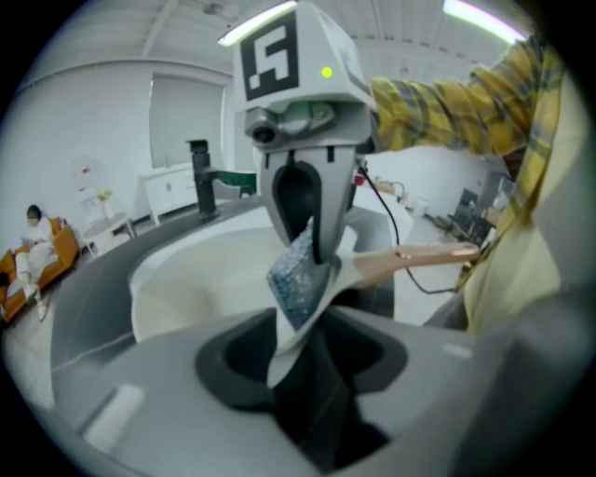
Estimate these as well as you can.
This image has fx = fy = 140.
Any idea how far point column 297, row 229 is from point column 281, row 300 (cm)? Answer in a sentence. distance from point column 297, row 229 to point column 281, row 300 is roughly 7.3 centimeters
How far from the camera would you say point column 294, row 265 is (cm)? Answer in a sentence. Point column 294, row 265 sits 12.1 centimeters from the camera.
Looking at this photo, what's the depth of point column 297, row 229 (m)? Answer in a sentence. In camera coordinates, point column 297, row 229 has a depth of 0.148 meters.
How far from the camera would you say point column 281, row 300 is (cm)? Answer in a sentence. Along the camera's viewing axis, point column 281, row 300 is 11.5 centimeters out.
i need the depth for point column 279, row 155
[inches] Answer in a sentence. Relative to the camera, point column 279, row 155 sits at a depth of 5.0 inches.
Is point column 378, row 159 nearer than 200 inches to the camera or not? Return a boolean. true
